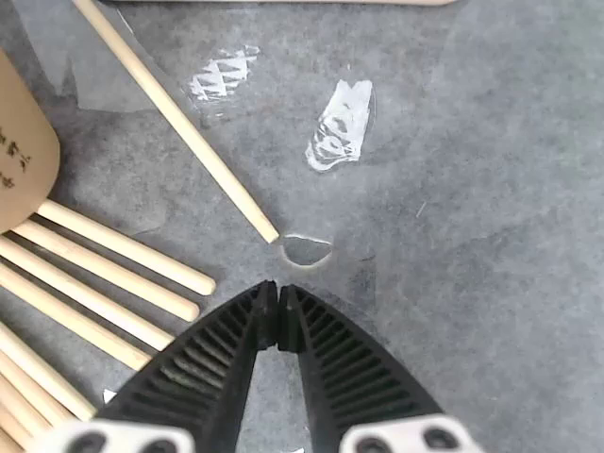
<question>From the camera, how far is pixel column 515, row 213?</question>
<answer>13.5 centimetres</answer>
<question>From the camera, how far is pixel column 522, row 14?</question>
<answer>14.3 centimetres</answer>
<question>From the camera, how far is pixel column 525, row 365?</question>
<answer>13.0 centimetres</answer>
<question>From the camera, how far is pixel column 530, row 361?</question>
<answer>13.0 centimetres</answer>
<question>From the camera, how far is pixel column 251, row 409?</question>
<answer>13.3 centimetres</answer>
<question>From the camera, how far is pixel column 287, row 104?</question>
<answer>14.4 centimetres</answer>
